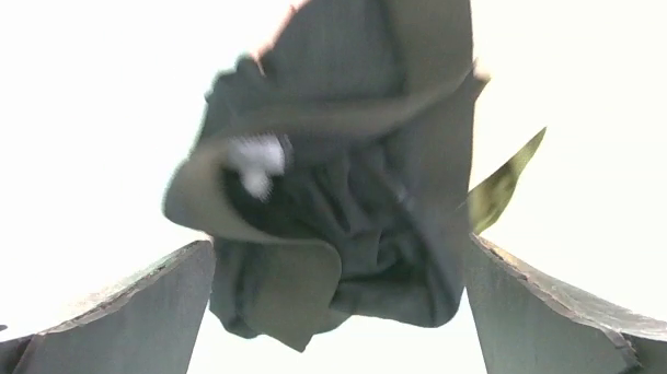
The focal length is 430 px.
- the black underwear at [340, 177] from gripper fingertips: 11 cm
